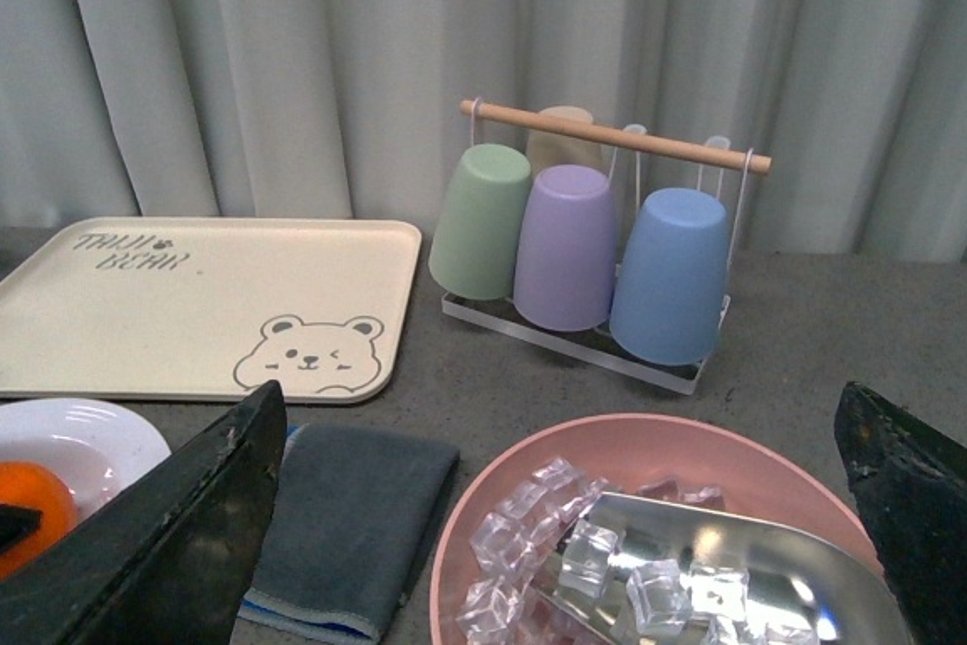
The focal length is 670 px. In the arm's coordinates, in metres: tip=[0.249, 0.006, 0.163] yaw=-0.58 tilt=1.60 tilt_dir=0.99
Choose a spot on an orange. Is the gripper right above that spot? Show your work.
Orange: pixel (19, 484)
Spot straight below the gripper: below the picture
Gap right in the picture ≈ -0.282 m
Gap up in the picture ≈ 0.187 m
Picture right, in the arm's axes = (cos(yaw), sin(yaw)) = (cos(-0.58), sin(-0.58)) = (0.836, -0.548)
Picture up, in the arm's axes = (-sin(yaw), cos(yaw)) = (0.548, 0.836)
Move = gap right × picture right + gap up × picture up = -0.282 × (0.836, -0.548) + 0.187 × (0.548, 0.836) = (-0.133, 0.311) m
New position = tip + move = (0.249, 0.006) + (-0.133, 0.311) = (0.116, 0.317) m
Length of the move = √((-0.133)² + 0.311²) = 0.338 m
Lined up (within 0.02 m)? 0.338 ≥ 0.02, so no
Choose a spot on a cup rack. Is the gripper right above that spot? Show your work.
Cup rack: pixel (595, 346)
Spot straight below the gripper: below the picture
Gap right in the picture ≈ 0.067 m
Gap up in the picture ≈ 0.362 m
Picture right, in the arm's axes = (cos(yaw), sin(yaw)) = (cos(-0.58), sin(-0.58)) = (0.836, -0.548)
Picture up, in the arm's axes = (-sin(yaw), cos(yaw)) = (0.548, 0.836)
Move = gap right × picture right + gap up × picture up = 0.067 × (0.836, -0.548) + 0.362 × (0.548, 0.836) = (0.254, 0.266) m
New position = tip + move = (0.249, 0.006) + (0.254, 0.266) = (0.503, 0.272) m
Length of the move = √(0.254² + 0.266²) = 0.368 m
Lined up (within 0.02 m)? 0.368 ≥ 0.02, so no
